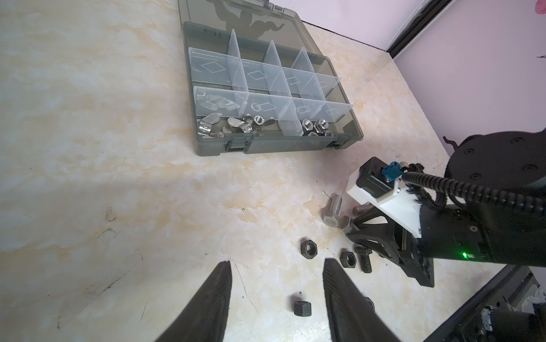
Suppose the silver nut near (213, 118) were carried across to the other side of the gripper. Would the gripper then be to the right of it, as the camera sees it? No
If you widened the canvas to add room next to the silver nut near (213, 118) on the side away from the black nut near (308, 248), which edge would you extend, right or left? Left
